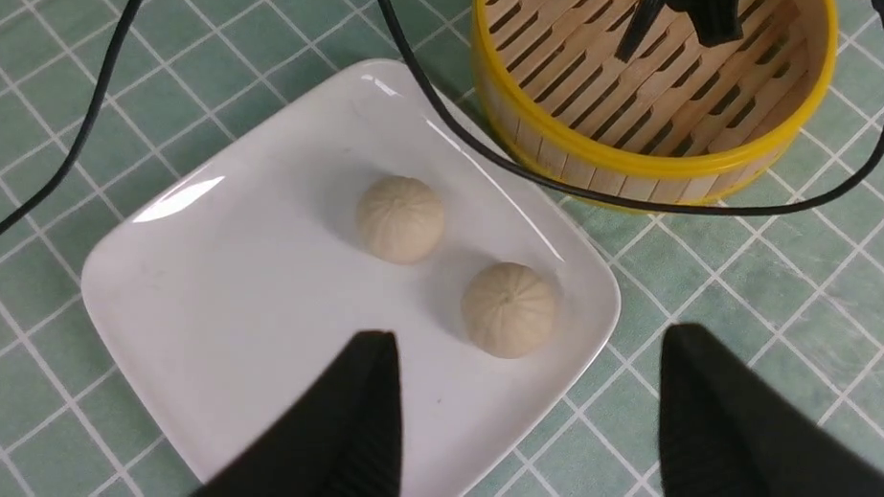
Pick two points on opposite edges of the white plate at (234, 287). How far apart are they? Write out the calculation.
Real size ~ 24.4 cm
Edge pixels: (173, 445), (527, 184)
Size in the image = sqrt((527 - 173)**2 + (445 - 184)**2) = 440 px
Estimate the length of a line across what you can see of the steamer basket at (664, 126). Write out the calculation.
Real size ~ 21.7 cm
Edge pixels: (472, 48), (834, 60)
Size in the image = sqrt((834 - 472)**2 + (60 - 48)**2) = 362 px
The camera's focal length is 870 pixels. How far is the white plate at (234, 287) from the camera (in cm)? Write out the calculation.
Depth = focal length * real size / size in the image = 870 * 24.4 / 440 = 48.2 cm
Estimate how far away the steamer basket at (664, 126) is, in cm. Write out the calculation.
Depth = focal length * real size / size in the image = 870 * 21.7 / 362 = 52.2 cm
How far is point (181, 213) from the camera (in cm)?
52.1
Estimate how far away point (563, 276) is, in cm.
51.5
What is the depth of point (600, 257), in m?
0.53
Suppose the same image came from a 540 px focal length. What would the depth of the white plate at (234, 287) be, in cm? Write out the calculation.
Depth = focal length * real size / size in the image = 540 * 24.4 / 440 = 29.9 cm
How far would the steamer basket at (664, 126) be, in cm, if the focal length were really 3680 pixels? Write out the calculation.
Depth = focal length * real size / size in the image = 3680 * 21.7 / 362 = 220.6 cm
